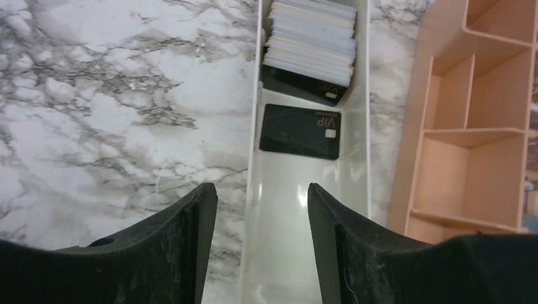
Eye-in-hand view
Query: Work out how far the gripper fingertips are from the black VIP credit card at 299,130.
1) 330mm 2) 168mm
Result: 2
